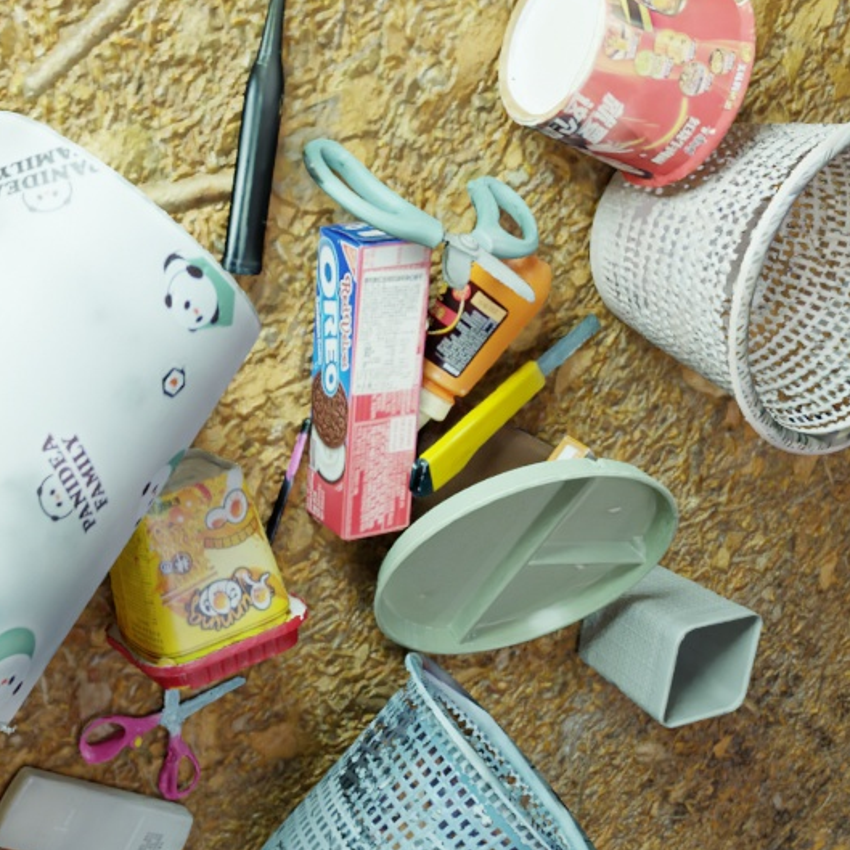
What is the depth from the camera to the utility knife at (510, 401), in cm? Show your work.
Edges: (411, 488), (599, 322)
True size across the view ~ 17.7 cm
Size in pixels = sqrt((599 - 411)**2 + (488 - 322)**2) = 251 px
Focal length ~ 1470 px
Depth = focal length * true size / size in pixels = 1470 * 17.7 / 251 = 103.7 cm
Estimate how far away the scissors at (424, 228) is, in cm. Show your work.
Edges: (306, 167), (536, 222)
True size across the view ~ 14.9 cm
Size in pixels = sqrt((536 - 306)**2 + (222 - 167)**2) = 236 px
Depth = focal length * true size / size in pixels = 1470 * 14.9 / 236 = 92.8 cm
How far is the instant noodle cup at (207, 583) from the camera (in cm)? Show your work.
Edges: (181, 457), (274, 655)
True size across the view ~ 14.0 cm
Size in pixels = sqrt((274 - 181)**2 + (655 - 457)**2) = 219 px
Depth = focal length * true size / size in pixels = 1470 * 14.0 / 219 = 94.0 cm
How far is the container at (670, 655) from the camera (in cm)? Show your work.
Edges: (586, 617), (745, 697)
True size across the view ~ 14.4 cm
Size in pixels = sqrt((745 - 586)**2 + (697 - 617)**2) = 178 px
Depth = focal length * true size / size in pixels = 1470 * 14.4 / 178 = 118.9 cm
